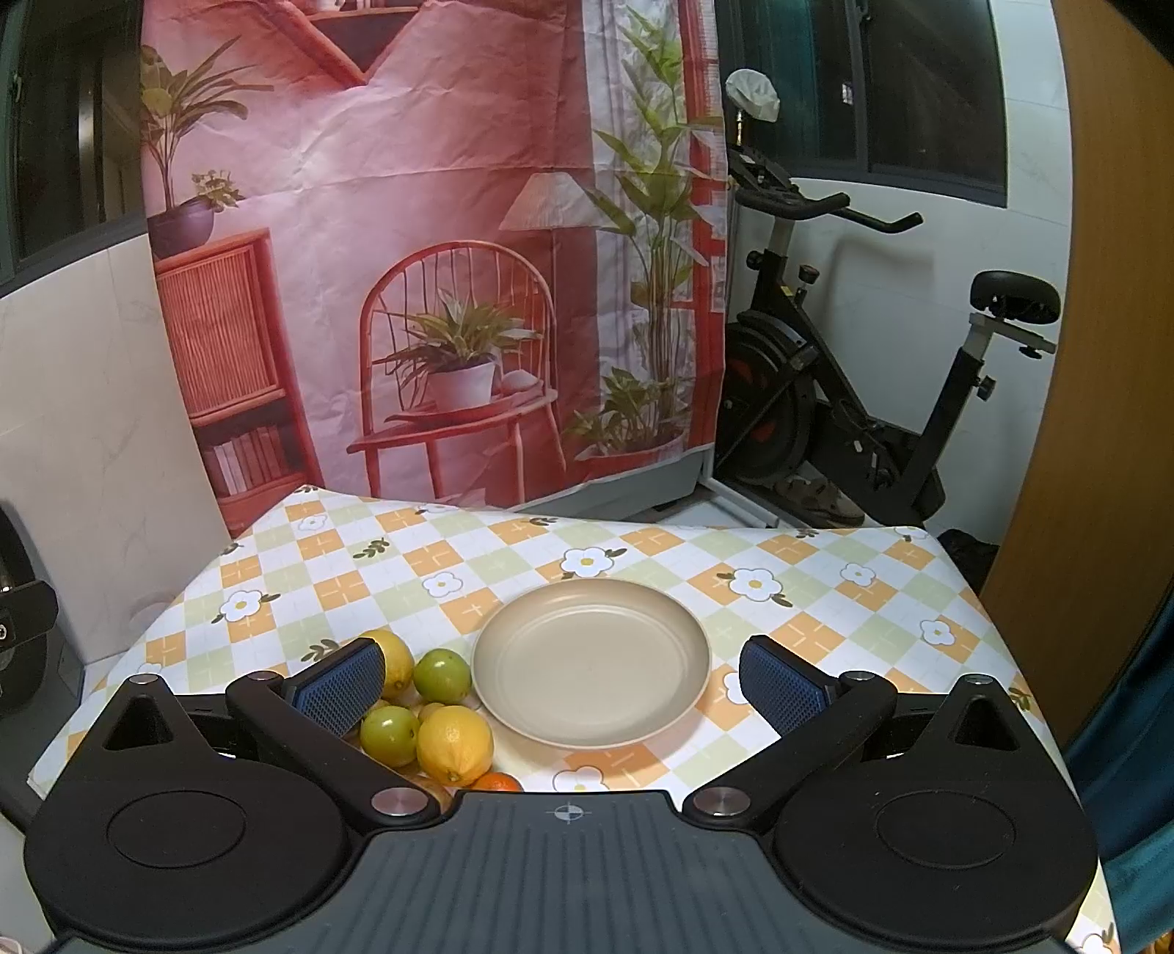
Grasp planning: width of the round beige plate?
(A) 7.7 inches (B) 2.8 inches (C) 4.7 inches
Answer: A
